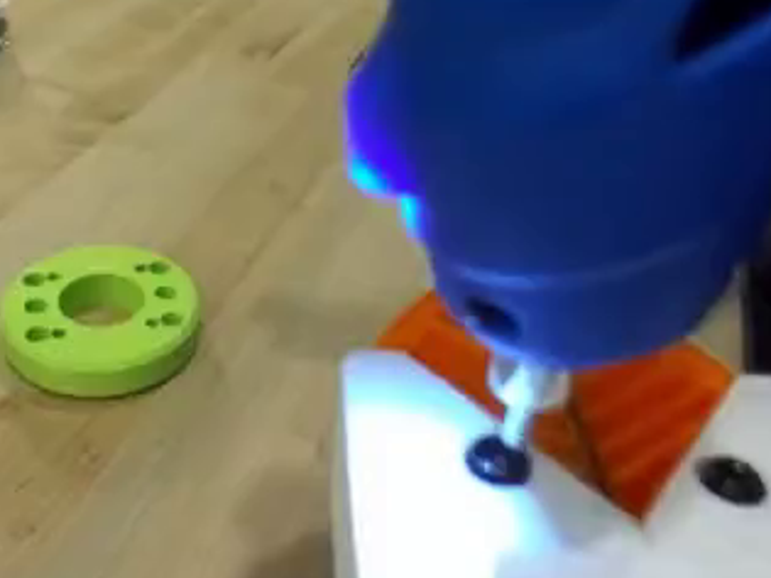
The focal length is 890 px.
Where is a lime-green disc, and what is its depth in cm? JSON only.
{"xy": [99, 309], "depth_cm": 41.7}
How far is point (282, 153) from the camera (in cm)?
56.2
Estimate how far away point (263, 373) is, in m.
0.400
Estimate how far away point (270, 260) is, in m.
0.469
